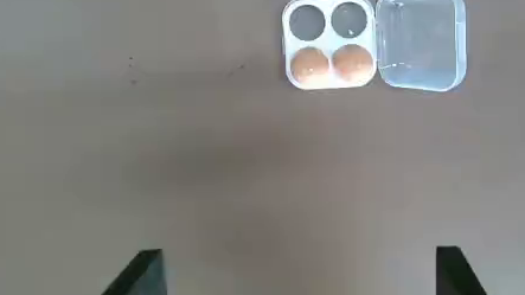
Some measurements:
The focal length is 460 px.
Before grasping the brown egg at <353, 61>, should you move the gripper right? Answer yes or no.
Yes.
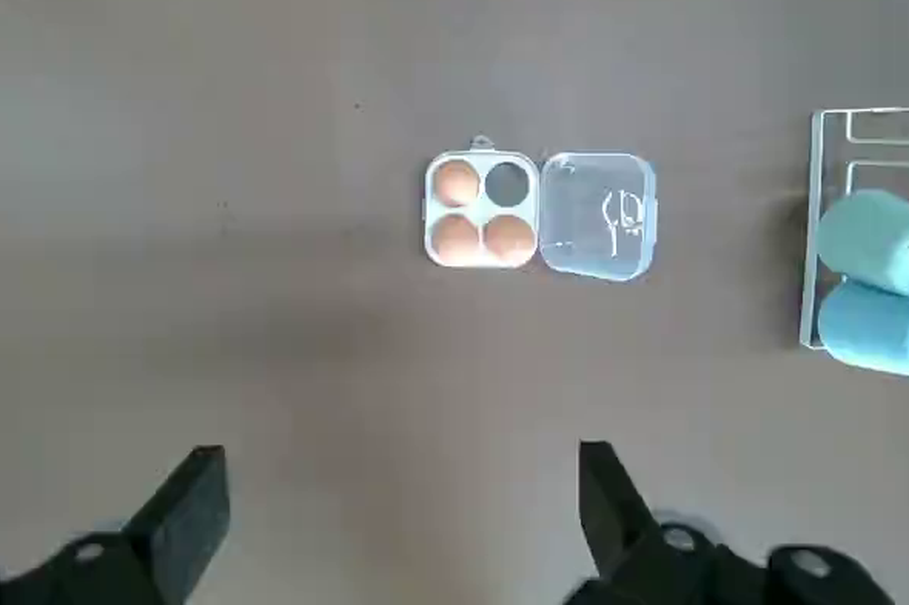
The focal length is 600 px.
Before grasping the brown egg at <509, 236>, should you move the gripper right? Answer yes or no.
Yes.
